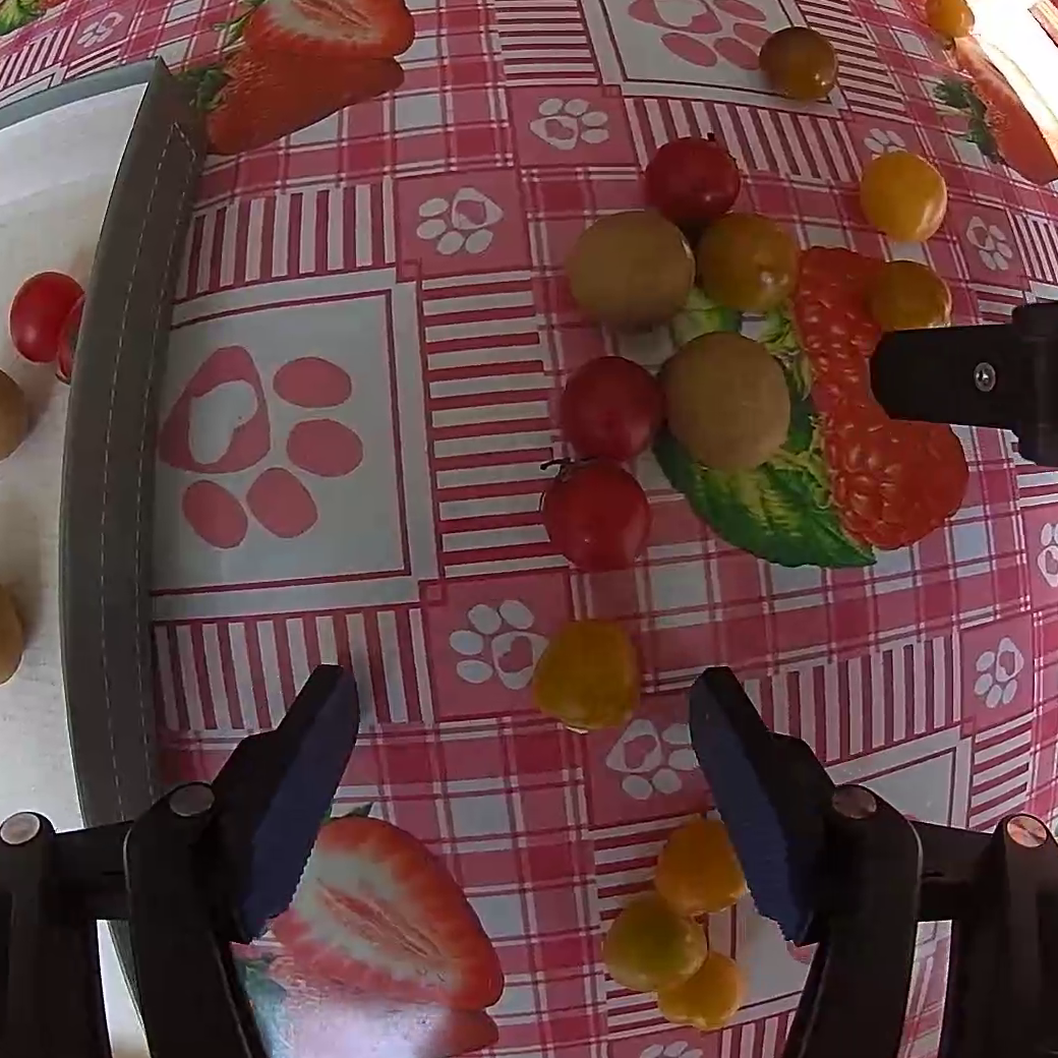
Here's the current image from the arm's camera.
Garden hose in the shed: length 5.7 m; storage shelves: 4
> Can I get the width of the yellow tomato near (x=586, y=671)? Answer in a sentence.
The yellow tomato near (x=586, y=671) is roughly 2.0 centimetres across.
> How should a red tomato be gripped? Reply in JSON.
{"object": "red tomato", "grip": "around the sides", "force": "gentle", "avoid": "squeezing or dropping"}
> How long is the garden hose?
5.7 m
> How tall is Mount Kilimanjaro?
About 5,895 metres
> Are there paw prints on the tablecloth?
Yes, there are several.
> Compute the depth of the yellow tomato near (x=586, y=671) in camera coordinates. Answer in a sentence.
The distance between the camera and the yellow tomato near (x=586, y=671) comes out to 10.8 centimetres.
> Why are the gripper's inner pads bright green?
The gripper's inner pads are dark blue, not bright green.
